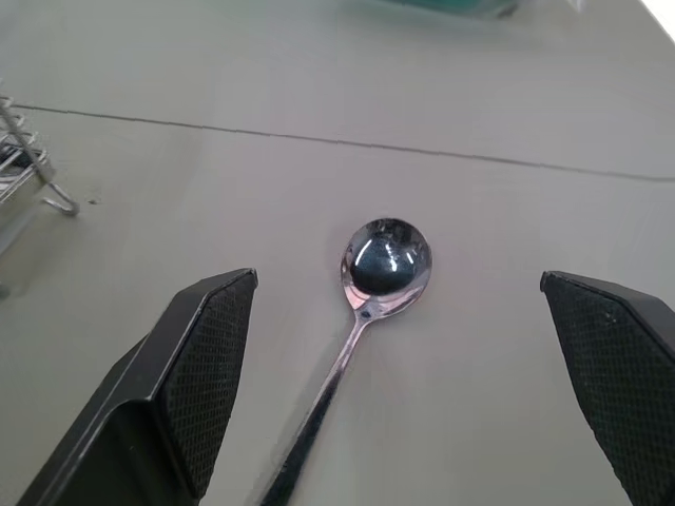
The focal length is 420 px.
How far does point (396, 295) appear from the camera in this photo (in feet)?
0.637

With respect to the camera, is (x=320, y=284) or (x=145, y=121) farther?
(x=145, y=121)

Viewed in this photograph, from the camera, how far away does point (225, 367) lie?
3.11 inches

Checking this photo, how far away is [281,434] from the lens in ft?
0.513

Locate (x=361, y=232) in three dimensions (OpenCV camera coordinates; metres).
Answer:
(0.015, -0.010, 0.214)

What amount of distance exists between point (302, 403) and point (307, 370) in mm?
13

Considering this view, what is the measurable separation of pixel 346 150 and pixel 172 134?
4.29 inches

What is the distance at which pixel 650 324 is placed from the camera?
6.7 cm

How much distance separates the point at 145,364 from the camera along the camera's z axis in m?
0.062

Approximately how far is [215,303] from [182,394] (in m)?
0.019

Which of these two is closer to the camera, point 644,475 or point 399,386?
point 644,475

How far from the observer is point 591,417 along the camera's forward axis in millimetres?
80

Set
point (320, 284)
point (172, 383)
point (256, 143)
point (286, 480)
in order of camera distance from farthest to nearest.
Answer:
1. point (256, 143)
2. point (320, 284)
3. point (286, 480)
4. point (172, 383)

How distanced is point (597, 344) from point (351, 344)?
0.369 feet

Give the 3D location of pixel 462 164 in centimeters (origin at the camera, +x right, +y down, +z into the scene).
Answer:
(8.5, -5.7, 27.3)

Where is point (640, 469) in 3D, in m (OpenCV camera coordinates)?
(0.049, 0.034, 0.065)

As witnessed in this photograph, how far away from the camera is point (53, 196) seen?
0.710 ft

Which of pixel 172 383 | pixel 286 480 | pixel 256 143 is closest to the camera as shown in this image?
pixel 172 383

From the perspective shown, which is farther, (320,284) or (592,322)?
(320,284)

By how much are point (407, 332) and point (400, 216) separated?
7.2cm

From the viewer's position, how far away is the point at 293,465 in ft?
0.494

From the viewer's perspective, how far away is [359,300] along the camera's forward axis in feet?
0.629

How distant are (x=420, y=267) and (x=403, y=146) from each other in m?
0.106
